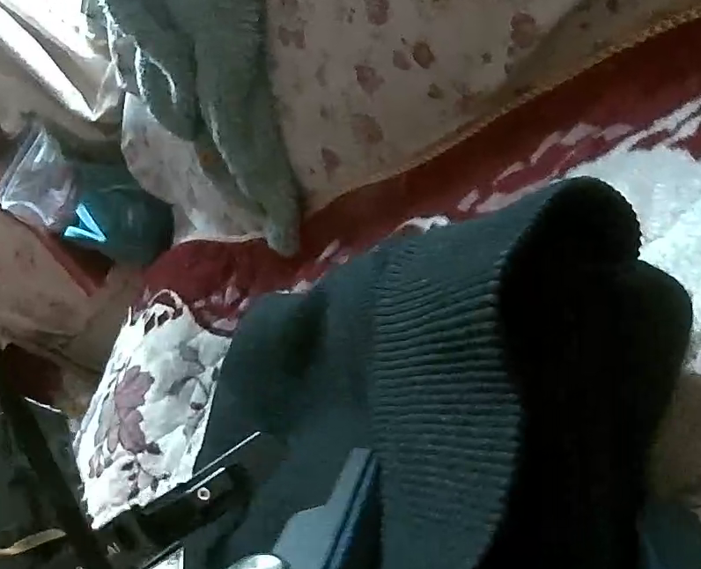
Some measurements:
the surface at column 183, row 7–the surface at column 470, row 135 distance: 38.1 centimetres
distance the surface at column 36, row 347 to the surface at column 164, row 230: 68.7 centimetres
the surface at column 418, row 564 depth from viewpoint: 8.0 centimetres
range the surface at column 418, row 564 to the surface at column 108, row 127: 118.4 centimetres
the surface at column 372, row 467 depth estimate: 10.2 centimetres
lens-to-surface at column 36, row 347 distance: 151.6 centimetres
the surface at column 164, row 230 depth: 126.3 centimetres
